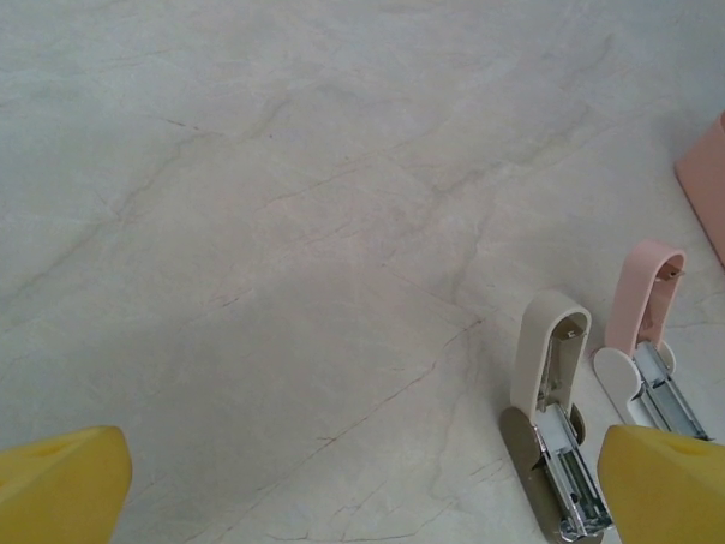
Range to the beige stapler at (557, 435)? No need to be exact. Somewhere near 21 centimetres.
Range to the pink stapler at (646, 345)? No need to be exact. Somewhere near 23 centimetres.
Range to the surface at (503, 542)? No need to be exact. Somewhere near 20 centimetres.
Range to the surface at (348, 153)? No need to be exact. Somewhere near 28 centimetres.
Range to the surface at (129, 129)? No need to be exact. Somewhere near 26 centimetres.
